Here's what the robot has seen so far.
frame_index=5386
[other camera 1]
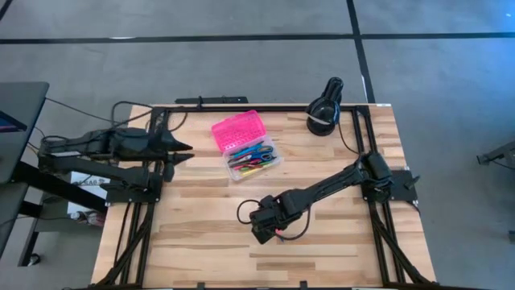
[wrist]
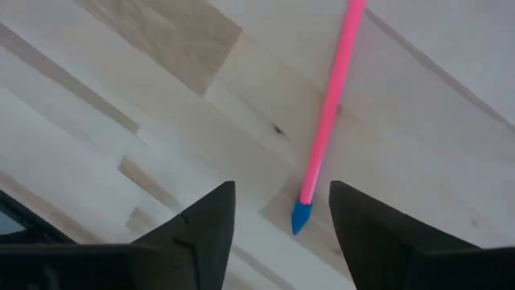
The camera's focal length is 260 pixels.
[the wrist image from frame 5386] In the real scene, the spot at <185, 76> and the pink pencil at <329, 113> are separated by 3.5 in, point to point.
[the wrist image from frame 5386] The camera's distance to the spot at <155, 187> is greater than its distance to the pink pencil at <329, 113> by 1.8 in.
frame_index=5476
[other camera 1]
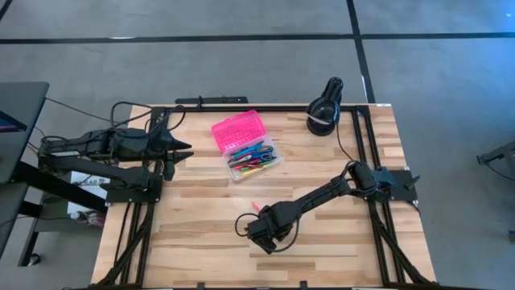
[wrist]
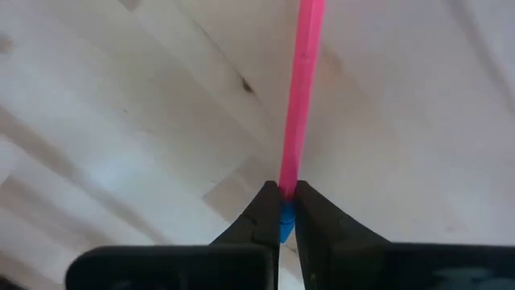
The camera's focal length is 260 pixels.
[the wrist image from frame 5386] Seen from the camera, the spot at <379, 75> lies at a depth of 5.3 in.
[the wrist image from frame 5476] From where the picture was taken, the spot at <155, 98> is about 4.3 in away.
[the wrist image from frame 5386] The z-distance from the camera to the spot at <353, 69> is 5.4 in.
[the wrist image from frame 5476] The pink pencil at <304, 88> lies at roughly 3.8 in from the camera.
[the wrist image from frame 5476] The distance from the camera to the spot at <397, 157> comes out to 4.6 in.
